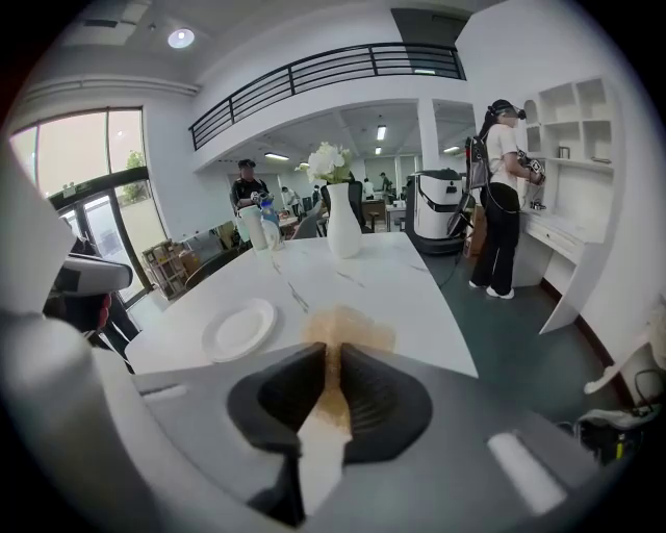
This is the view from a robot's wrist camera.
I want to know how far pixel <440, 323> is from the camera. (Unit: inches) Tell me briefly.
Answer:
Looking through the camera, pixel <440, 323> is about 8.1in away.
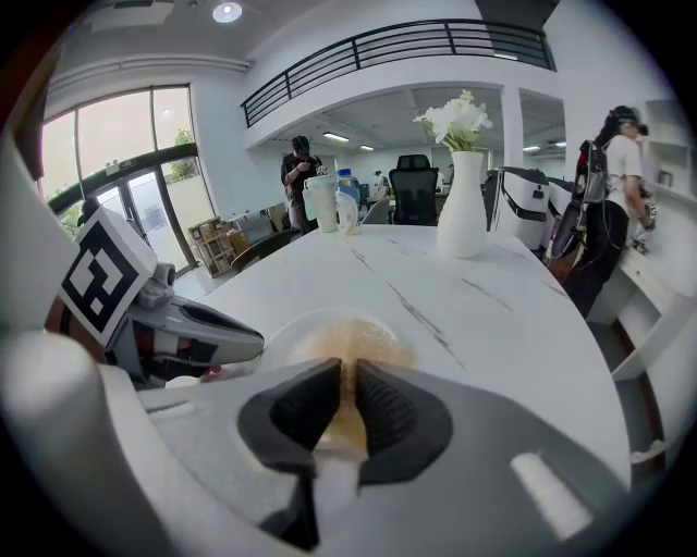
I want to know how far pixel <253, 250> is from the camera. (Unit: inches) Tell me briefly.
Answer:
Looking through the camera, pixel <253, 250> is about 37.9in away.
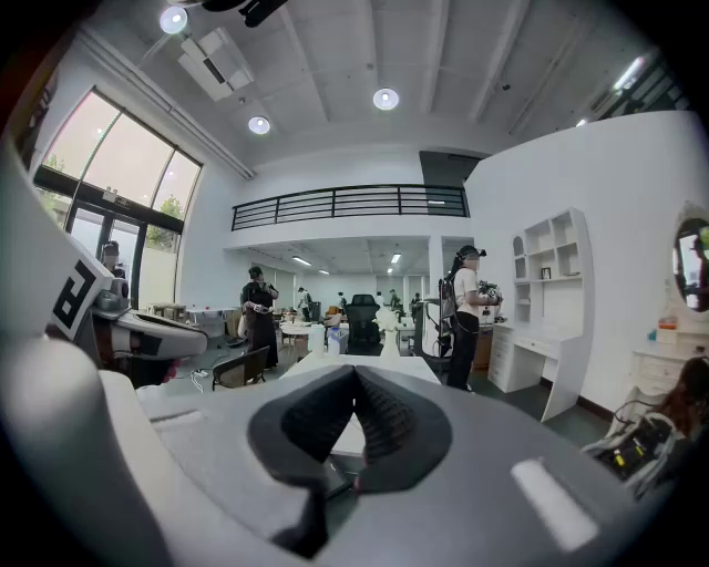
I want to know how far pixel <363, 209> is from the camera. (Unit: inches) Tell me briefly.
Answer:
Looking through the camera, pixel <363, 209> is about 141.9in away.
